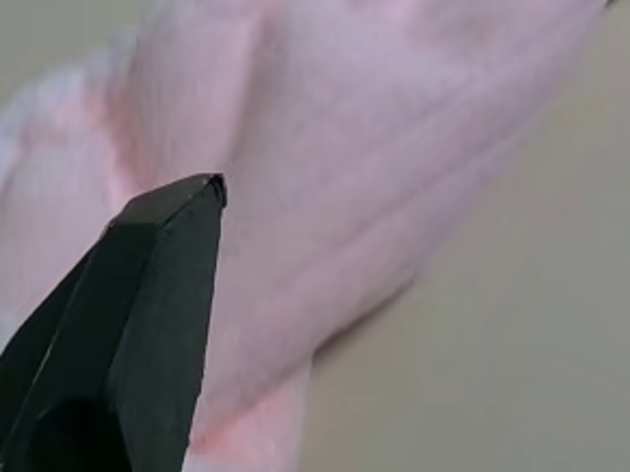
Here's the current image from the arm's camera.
How far is the spot at (282, 449) away from the spot at (256, 113), in inches? Digits only.
3
From this vantage point, how far off is the spot at (401, 427), in inches? Digits only.
7
For the spot at (338, 24) and the spot at (349, 451), whose distance to the camera is larger?
spot at (338, 24)
5 inches — is the spot at (195, 111) closer than that to the camera? (yes/no)
No
If I'm looking through this camera, how far away is the spot at (317, 42), in inches? Digits only.
9
Going by depth from the camera, is the spot at (256, 113) the nearer one relative to the spot at (282, 449)? (yes/no)
No
